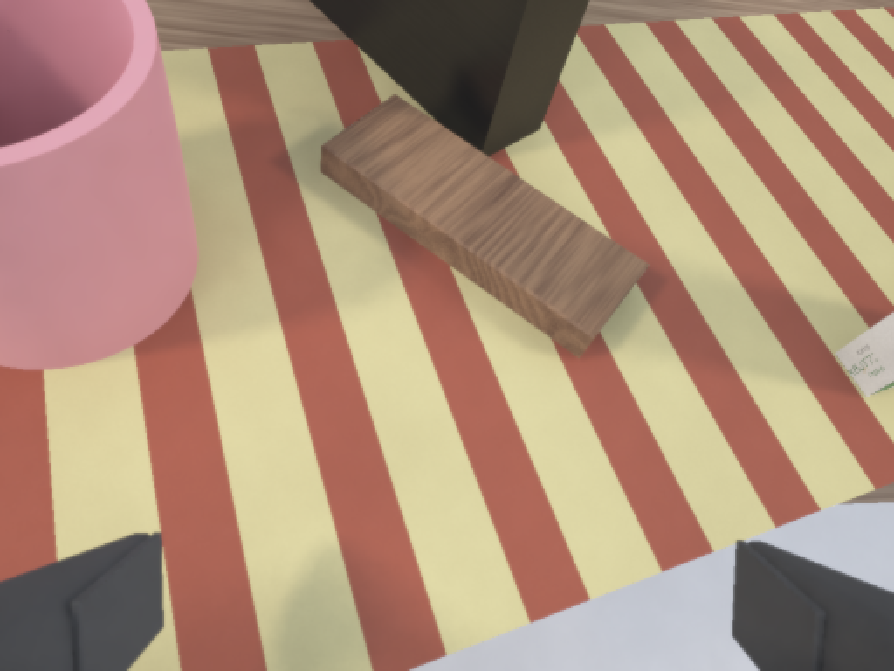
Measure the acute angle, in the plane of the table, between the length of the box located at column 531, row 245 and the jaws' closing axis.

Approx. 36°.

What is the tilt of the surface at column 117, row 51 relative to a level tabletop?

Approx. 90°.

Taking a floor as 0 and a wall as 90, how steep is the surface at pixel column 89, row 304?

Approx. 88°.

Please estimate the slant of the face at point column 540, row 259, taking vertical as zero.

Approx. 90°.

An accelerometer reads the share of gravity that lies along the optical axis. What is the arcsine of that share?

Approx. 58°.

